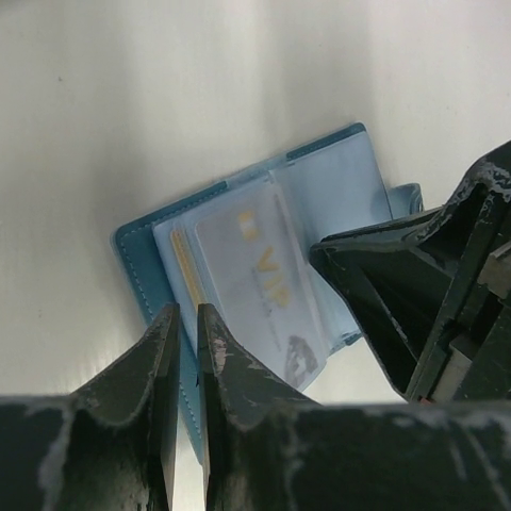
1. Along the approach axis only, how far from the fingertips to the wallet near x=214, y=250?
Roughly 3.9 cm
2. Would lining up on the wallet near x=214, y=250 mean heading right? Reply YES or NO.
YES
